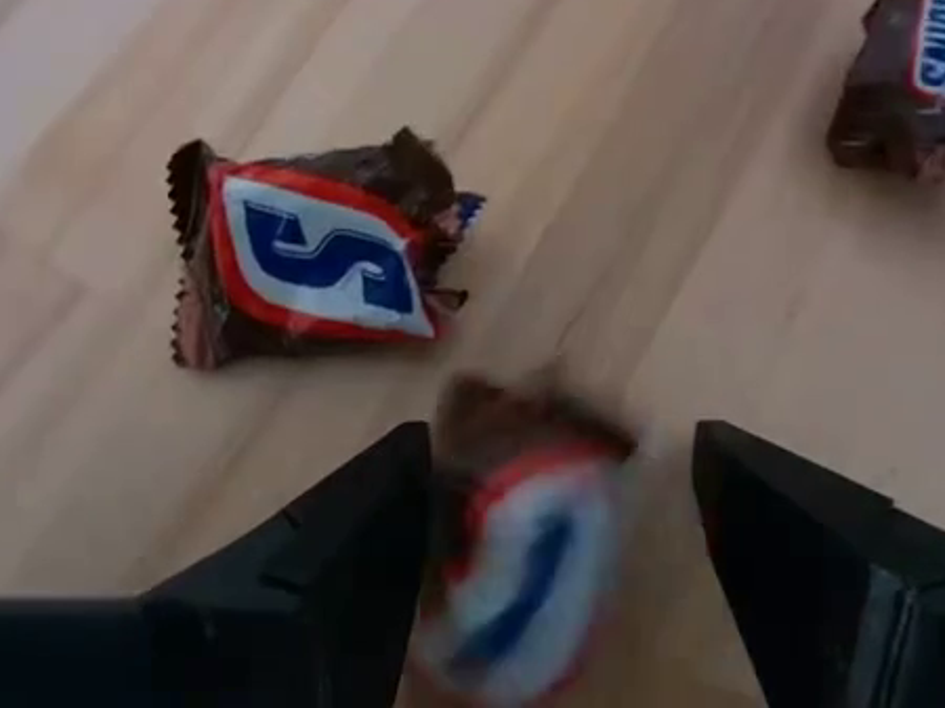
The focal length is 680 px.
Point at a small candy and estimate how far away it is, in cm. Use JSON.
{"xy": [322, 234], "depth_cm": 10.0}
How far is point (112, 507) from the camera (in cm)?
10.6
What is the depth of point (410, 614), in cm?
9.1
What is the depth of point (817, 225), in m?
0.12
